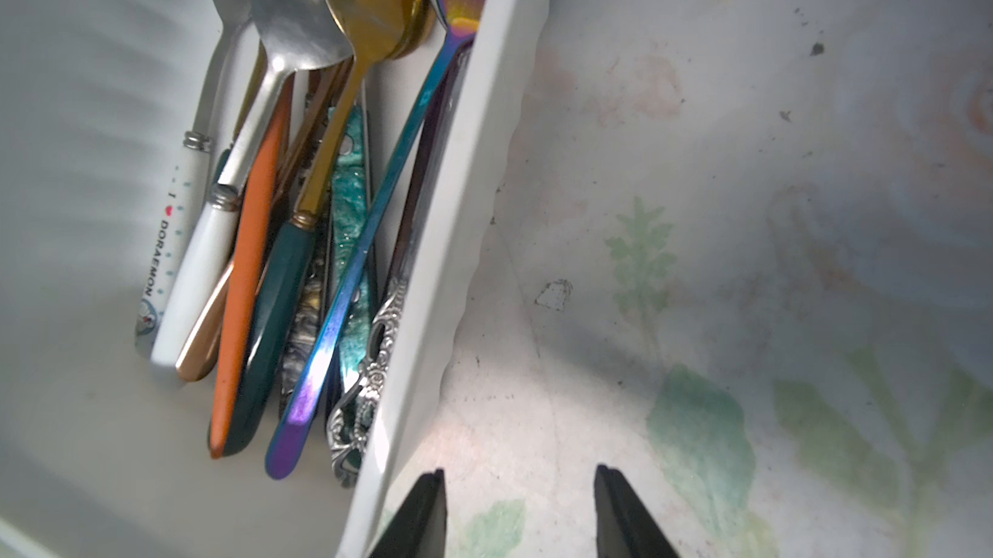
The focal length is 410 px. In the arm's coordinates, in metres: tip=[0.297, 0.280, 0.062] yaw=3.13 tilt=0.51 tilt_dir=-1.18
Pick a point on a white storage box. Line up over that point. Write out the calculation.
White storage box: at (70, 22)
Where the gripper would land: (539, 406)
Gap right in the picture ≈ -0.139 m
Gap up in the picture ≈ 0.117 m
Picture right, in the arm's axes = (cos(yaw), sin(yaw)) = (cos(3.13), sin(3.13)) = (-1.000, 0.012)
Picture up, in the arm's axes = (-sin(yaw), cos(yaw)) = (-0.012, -1.000)
Move = gap right * picture right + gap up * picture up = -0.139 * (-1.000, 0.012) + 0.117 * (-0.012, -1.000) = (0.138, -0.119) m
Goal = tip + move = (0.297, 0.280) + (0.138, -0.119) = (0.435, 0.161) m
Distance to move = sqrt(0.138^2 + (-0.119)^2) = 0.182 m
Lined up already (within 0.02 m)? 0.182 >= 0.02, so no
